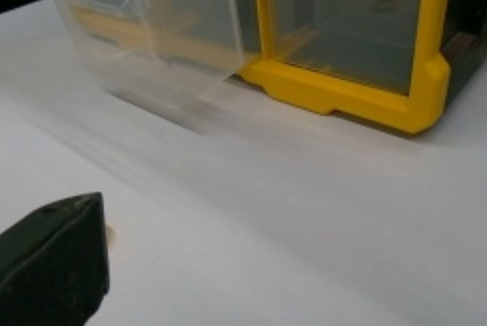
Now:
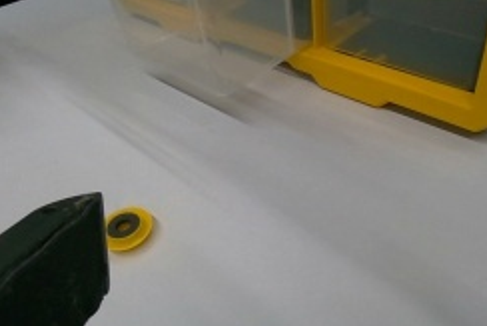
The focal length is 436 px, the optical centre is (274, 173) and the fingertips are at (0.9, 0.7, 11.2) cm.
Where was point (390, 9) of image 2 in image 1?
[335, 23]
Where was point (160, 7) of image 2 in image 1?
[114, 25]
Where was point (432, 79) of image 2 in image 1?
[372, 85]
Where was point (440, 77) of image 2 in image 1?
[378, 83]
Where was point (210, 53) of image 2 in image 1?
[160, 66]
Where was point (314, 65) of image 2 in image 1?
[263, 76]
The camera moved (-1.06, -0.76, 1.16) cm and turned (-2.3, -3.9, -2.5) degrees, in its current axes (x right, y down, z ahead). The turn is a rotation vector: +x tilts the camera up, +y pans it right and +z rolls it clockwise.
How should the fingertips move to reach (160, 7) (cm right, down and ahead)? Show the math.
Match in image 1: (114, 25)
Lens distortion: small
Without the rotation = (114, 25) rotated by (2.3, 3.9, 2.5) degrees = (152, 2)
Disparity in x = 152 - 160 = -8 px, too small to triangulate
Estimated depth ~ 27.0 cm
Right of the camera = (x - centre x) * depth / focal length = (160 - 274) * 27.0 / 436 = -7.1 cm
Down from the camera = (y - centre y) * depth / focal length = (7 - 173) * 27.0 / 436 = -10.3 cm
From the fingertips = (right, down, depth) - fingertips = (-7.1, -10.3, 27.0) - (0.9, 0.7, 11.2) = (-8.0, -11.0, 15.8) cm
Between the fingers? no
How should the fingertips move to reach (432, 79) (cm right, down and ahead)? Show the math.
Match in image 1: (372, 85)
Lens distortion: small
Without the rotation = (372, 85) rotated by (2.3, 3.9, 2.5) degrees = (409, 70)
Disparity in x = 409 - 432 = -23 px
Pixels from centre = 409 - 274 = 135 px
Depth = (focal length * move right - pixels from centre * move ahead) / disparity = (436 * (-1.06) - 135 * 1.16) / (-23) = (-462.16 - 156.6) / (-23) = -618.76 / (-23) = 26.9 cm
Right of the camera = (x - centre x) * depth / focal length = (432 - 274) * 26.9 / 436 = 9.7 cm
Down from the camera = (y - centre y) * depth / focal length = (79 - 173) * 26.9 / 436 = -5.8 cm
From the fingertips = (right, down, depth) - fingertips = (9.7, -5.8, 26.9) - (0.9, 0.7, 11.2) = (8.8, -6.5, 15.7) cm
Between the fingers? no
